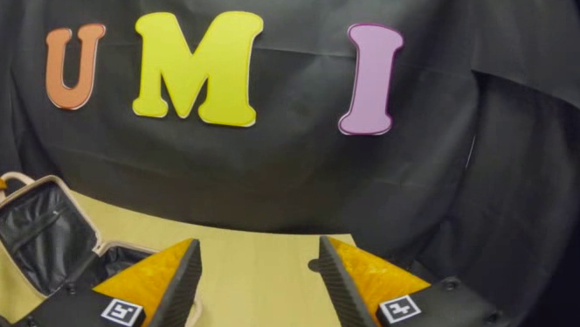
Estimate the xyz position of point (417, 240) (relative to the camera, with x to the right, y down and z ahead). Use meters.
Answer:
(0.506, 0.364, 0.955)

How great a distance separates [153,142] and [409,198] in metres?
0.816

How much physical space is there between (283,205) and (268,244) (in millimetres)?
140

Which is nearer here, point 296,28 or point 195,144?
point 296,28

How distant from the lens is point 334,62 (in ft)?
2.022

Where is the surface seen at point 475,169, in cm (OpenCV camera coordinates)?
(69.3, 5.9, 84.3)

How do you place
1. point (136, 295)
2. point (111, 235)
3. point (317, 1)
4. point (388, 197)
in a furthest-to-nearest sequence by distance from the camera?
point (388, 197) → point (111, 235) → point (317, 1) → point (136, 295)

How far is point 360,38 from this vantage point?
0.598m

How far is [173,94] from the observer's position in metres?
0.627

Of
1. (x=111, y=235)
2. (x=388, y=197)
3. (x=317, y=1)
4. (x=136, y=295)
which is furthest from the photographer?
(x=388, y=197)

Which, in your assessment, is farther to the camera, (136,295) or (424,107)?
(424,107)

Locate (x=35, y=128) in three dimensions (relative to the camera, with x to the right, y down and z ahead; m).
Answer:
(-0.948, -0.095, 0.674)

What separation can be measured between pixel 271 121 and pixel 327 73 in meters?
0.194

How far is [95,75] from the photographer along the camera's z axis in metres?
0.617

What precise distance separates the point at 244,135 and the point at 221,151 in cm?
7.9

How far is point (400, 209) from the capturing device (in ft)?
2.819

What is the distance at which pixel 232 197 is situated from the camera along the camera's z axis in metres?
0.763

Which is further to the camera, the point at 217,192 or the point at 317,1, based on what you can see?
the point at 217,192

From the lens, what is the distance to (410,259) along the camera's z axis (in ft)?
3.287

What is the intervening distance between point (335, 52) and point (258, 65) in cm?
19.5

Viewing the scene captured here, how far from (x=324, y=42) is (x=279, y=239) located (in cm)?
64.3

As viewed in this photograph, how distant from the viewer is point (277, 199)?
2.553ft

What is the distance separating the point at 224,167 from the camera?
70.9 centimetres
